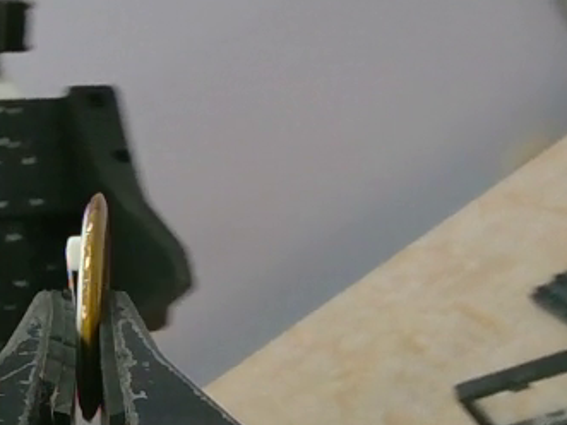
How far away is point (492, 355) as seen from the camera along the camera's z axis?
59.5 centimetres

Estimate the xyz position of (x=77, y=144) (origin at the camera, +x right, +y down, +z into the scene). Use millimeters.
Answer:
(-77, -26, 271)

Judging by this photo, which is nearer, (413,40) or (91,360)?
(91,360)

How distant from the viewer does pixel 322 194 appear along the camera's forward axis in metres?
0.803

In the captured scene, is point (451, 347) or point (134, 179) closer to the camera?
point (134, 179)

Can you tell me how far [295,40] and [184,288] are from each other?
577mm

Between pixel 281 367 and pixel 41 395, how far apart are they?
25.04 inches

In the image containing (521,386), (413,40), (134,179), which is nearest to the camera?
(134,179)

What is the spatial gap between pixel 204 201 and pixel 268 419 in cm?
22.8

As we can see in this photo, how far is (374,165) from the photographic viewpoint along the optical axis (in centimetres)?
81.4

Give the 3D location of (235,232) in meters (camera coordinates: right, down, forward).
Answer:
(-0.053, 0.020, 0.782)

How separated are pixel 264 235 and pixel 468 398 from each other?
36.3 cm

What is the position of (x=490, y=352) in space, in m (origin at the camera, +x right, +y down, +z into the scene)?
(0.148, 0.103, 0.599)

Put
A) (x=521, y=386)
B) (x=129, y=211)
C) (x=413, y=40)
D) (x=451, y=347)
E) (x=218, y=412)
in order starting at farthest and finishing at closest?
1. (x=413, y=40)
2. (x=451, y=347)
3. (x=521, y=386)
4. (x=129, y=211)
5. (x=218, y=412)

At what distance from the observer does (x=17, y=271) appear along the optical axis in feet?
0.846

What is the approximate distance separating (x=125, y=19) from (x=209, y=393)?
37.3 cm

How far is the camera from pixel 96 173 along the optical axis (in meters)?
0.254

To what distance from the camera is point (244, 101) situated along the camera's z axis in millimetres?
751

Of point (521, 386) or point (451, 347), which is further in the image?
point (451, 347)

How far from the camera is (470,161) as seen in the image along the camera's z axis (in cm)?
85.0

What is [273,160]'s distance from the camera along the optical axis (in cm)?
77.6

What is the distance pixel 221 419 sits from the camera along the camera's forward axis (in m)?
0.085

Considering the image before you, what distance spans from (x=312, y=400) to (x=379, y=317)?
103 mm
